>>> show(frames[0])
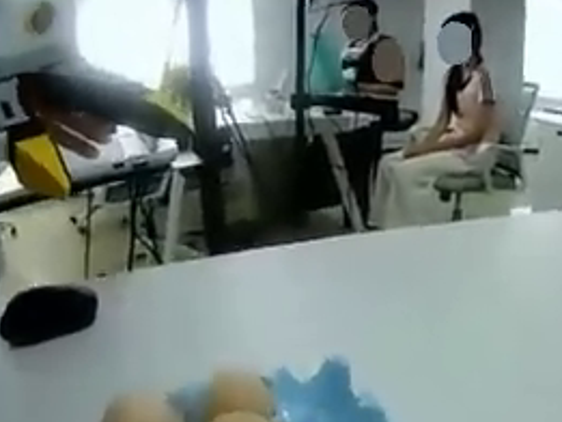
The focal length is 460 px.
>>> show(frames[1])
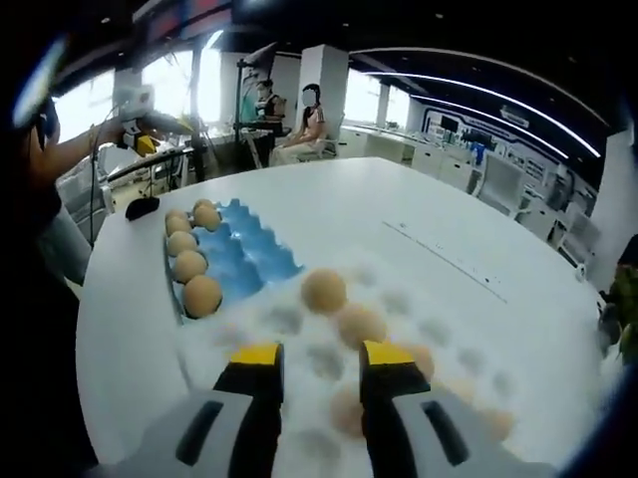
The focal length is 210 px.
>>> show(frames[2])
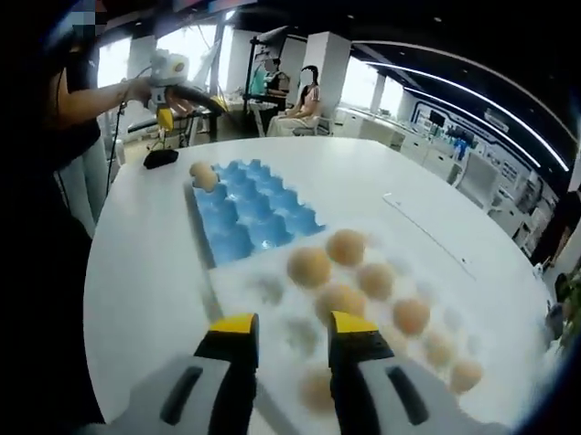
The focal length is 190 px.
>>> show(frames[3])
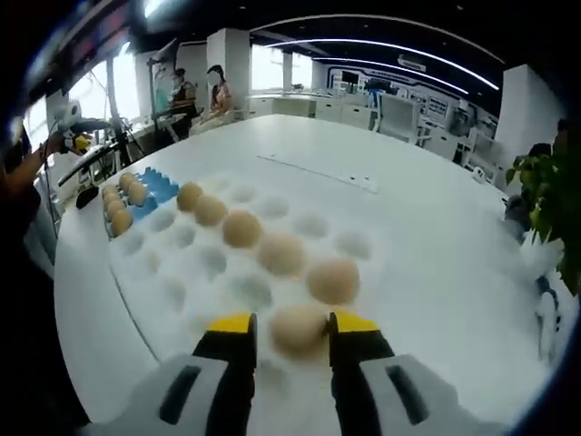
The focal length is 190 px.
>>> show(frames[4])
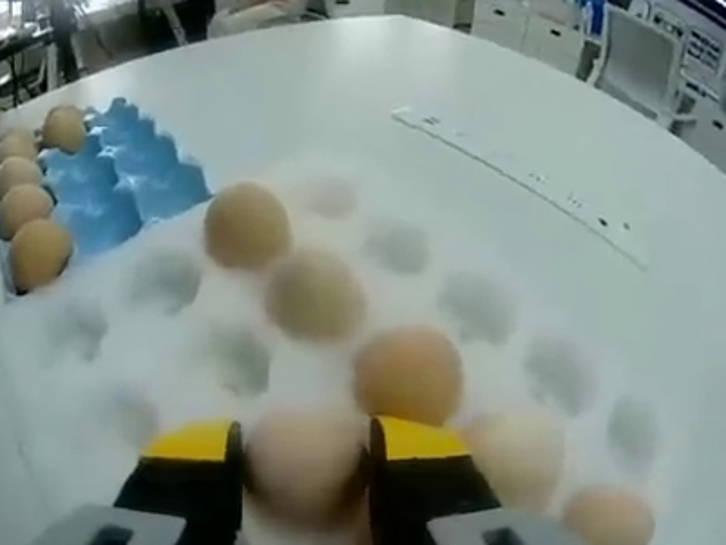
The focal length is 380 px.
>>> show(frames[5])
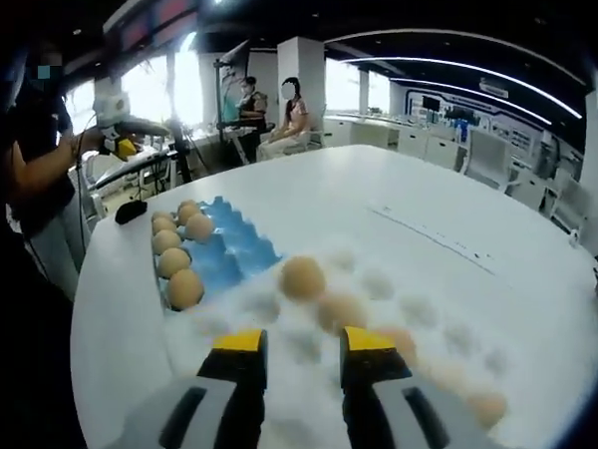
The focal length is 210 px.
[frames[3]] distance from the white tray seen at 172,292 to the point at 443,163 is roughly 0.87 metres
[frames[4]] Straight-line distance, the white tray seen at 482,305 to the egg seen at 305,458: 0.12 metres.
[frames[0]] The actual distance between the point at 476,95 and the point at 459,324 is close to 1.83 metres.
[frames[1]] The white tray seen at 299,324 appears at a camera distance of 0.17 metres.
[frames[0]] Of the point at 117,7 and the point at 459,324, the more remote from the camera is the point at 117,7.
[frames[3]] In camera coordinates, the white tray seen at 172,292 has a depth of 0.14 metres.
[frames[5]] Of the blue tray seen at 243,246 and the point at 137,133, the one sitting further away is the point at 137,133.
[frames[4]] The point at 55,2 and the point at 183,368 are 0.81 metres apart.
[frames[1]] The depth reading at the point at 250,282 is 0.21 metres.
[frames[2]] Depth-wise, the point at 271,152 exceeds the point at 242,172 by 0.20 metres.
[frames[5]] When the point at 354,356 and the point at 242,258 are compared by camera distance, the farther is the point at 242,258.
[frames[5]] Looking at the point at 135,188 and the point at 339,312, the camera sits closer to the point at 339,312.
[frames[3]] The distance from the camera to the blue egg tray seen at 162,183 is 0.30 metres.
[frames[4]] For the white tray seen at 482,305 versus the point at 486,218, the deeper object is the point at 486,218.
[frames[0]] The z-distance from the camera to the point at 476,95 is 1.90 metres.
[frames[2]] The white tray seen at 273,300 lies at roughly 0.15 metres from the camera.
